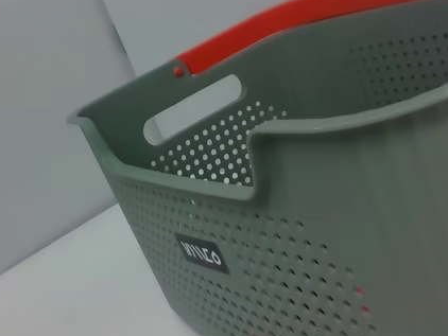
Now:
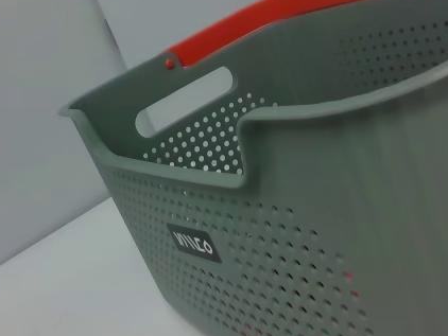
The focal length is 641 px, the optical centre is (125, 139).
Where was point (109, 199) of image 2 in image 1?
[117, 206]
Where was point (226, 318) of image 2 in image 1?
[234, 329]
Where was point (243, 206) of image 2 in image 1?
[252, 218]
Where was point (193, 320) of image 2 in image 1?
[200, 330]
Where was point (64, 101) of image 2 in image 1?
[71, 109]
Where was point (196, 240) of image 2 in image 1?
[205, 250]
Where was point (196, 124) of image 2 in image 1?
[205, 132]
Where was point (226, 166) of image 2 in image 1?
[234, 175]
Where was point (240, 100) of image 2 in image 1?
[249, 108]
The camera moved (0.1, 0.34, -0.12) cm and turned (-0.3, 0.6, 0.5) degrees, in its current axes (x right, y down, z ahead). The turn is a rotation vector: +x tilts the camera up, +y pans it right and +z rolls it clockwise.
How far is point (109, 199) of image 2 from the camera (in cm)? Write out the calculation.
Same point in image 1: (117, 206)
Lens distortion: small
With the camera's turn undone = (117, 206) rotated by (0.3, -0.6, -0.5) degrees = (111, 203)
Shift in y = 203 − 199 = 4 px, too small to triangulate
Depth ≈ 93.9 cm
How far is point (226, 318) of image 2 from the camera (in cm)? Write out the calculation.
Same point in image 1: (234, 329)
Lens distortion: small
With the camera's turn undone = (234, 329) rotated by (0.3, -0.6, -0.5) degrees = (229, 324)
Shift in y = 324 − 318 = 6 px, too small to triangulate
Depth ≈ 43.0 cm
